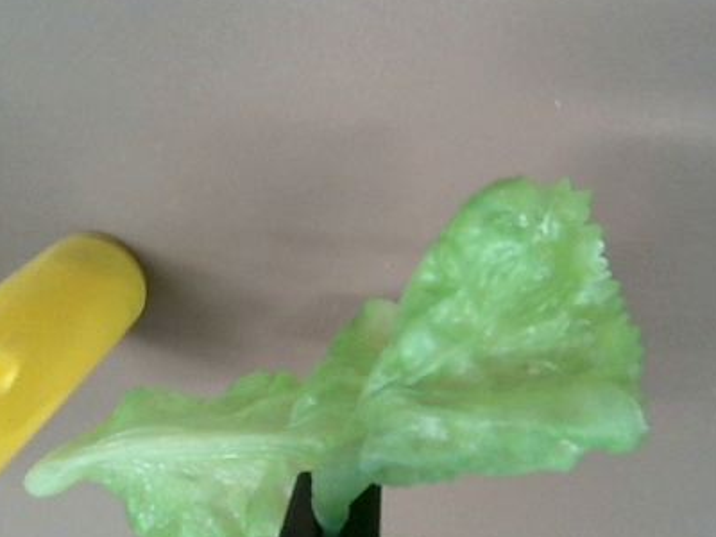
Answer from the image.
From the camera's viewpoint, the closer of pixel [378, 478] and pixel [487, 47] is pixel [378, 478].
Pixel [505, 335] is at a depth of 14.4 cm.
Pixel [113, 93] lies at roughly 27.6 cm from the camera.
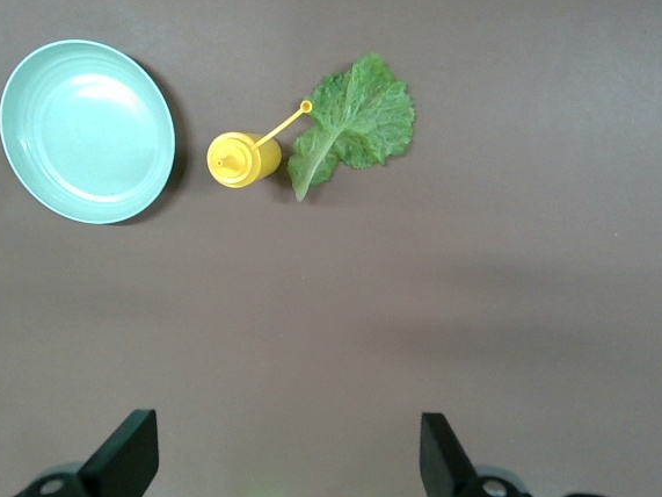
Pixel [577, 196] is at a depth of 53.2 cm.
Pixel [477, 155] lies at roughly 52.3 cm from the camera.
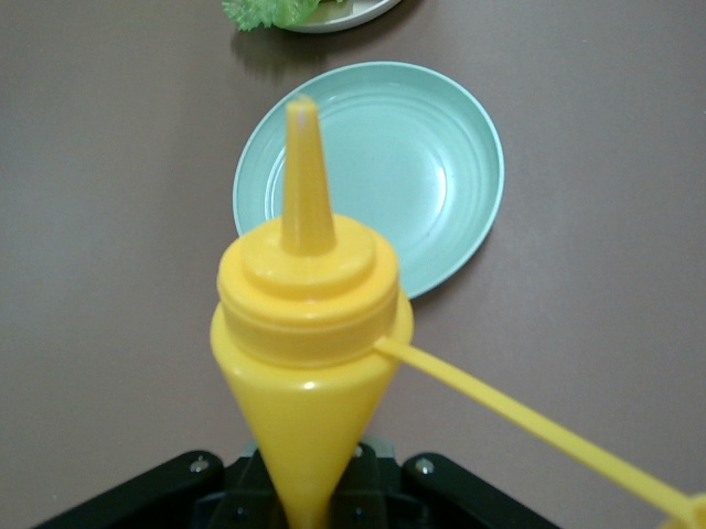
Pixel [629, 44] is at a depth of 32.4 cm.
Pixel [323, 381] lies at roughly 8.8 cm from the camera.
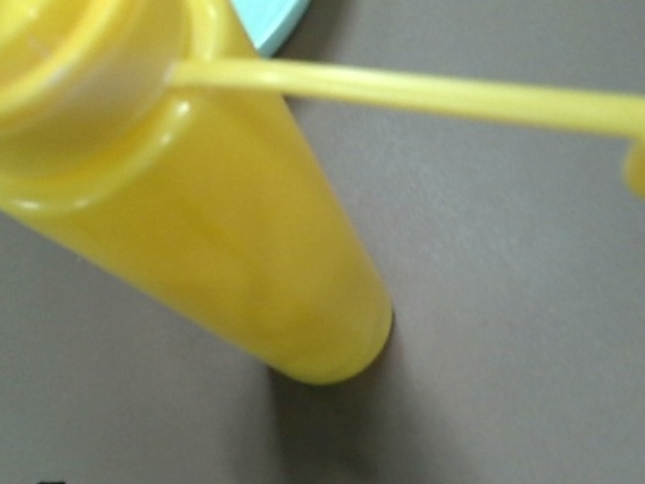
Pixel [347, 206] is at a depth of 21.9 cm.
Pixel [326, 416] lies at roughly 19.0 cm from the camera.
